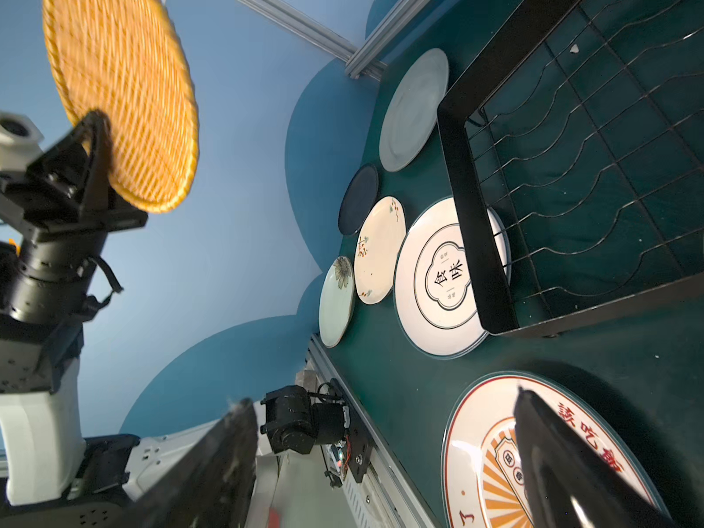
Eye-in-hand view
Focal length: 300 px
Input: Depth reading at the surface at [337, 118]?
Output: ~79.6 cm
Input: If I drew a straight line from the surface at [400, 126] to the surface at [414, 506], how long would it be?
Output: ~59.3 cm
Input: Estimate the distance from the camera to the surface at [30, 386].
Output: ~34.2 cm
Input: I need to know which of the surface at [208, 202] and the surface at [400, 126] is farther from the camera.
Output: the surface at [208, 202]
Input: From where this photo was taken, how far away is the surface at [536, 144]?
Output: ~30.2 cm
